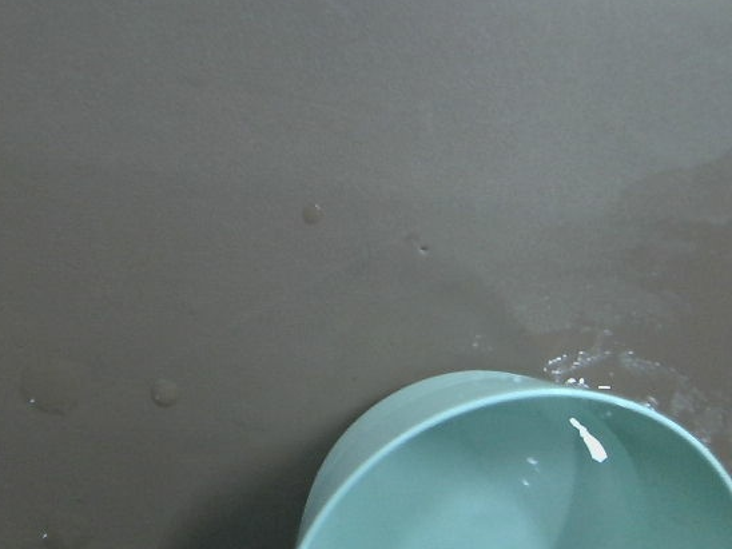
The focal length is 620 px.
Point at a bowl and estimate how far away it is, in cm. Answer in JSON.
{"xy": [481, 465], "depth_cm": 18.2}
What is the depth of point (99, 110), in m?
0.163
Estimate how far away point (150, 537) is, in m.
0.178
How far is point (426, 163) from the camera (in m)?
0.174
